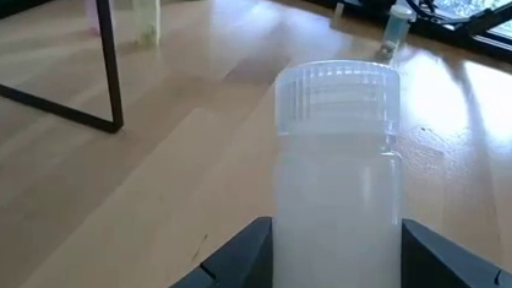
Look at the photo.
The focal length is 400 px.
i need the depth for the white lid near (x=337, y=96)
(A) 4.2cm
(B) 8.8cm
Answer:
(B) 8.8cm
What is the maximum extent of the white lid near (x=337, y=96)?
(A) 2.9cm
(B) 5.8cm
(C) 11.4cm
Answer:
(A) 2.9cm
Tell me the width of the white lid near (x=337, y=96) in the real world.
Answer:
1.6cm
